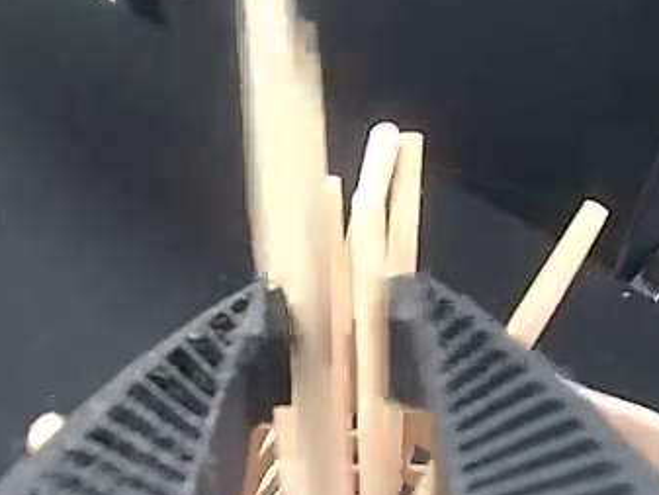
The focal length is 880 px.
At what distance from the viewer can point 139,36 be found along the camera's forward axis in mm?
488

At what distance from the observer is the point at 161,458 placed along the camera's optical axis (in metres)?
0.097

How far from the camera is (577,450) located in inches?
3.66

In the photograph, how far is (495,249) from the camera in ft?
1.343

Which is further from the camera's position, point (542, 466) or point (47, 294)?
point (47, 294)

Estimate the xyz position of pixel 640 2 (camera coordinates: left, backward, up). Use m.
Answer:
(-0.125, -0.341, 0.098)

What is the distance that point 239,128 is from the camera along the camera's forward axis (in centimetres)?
44.5

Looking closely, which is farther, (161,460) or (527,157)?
(527,157)

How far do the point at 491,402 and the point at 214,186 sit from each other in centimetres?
32.6

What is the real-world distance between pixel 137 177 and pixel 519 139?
0.190 meters

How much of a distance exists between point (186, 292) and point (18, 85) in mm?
159

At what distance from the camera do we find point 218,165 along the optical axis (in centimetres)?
42.4

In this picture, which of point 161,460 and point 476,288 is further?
point 476,288

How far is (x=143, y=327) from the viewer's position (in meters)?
0.355

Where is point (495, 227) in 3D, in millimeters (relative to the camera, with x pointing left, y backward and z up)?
(-80, -420, 9)

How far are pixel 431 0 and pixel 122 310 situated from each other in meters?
0.190

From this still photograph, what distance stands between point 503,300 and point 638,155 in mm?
104

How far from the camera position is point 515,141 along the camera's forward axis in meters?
0.447

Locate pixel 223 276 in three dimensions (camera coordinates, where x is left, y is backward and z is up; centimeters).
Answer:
(4.4, -37.7, -1.2)

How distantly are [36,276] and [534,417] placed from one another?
30.3cm

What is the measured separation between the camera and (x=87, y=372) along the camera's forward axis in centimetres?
33.9
